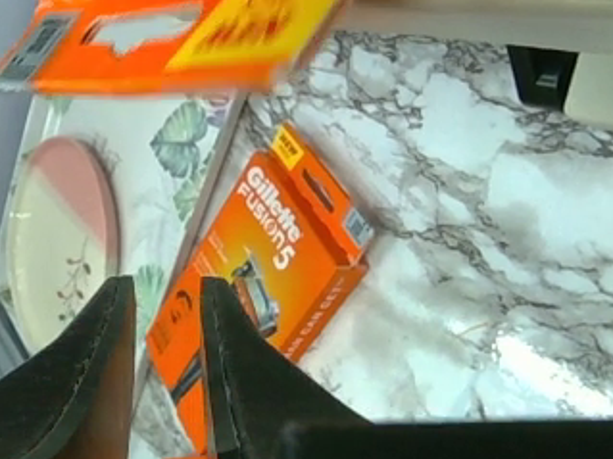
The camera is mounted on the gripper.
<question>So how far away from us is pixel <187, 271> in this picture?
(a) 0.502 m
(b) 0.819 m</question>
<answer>a</answer>
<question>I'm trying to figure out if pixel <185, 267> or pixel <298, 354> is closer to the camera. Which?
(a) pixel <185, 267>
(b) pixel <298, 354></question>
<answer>b</answer>
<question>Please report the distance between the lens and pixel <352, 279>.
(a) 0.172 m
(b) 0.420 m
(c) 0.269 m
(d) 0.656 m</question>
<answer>b</answer>
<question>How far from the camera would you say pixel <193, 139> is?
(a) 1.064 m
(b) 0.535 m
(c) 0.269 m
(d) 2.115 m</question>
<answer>b</answer>
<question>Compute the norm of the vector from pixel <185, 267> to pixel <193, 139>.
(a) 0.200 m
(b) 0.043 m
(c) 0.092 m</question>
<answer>c</answer>
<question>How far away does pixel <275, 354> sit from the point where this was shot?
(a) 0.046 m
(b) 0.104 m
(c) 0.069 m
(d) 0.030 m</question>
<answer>b</answer>
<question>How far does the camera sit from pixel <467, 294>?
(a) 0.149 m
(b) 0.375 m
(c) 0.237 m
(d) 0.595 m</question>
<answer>b</answer>
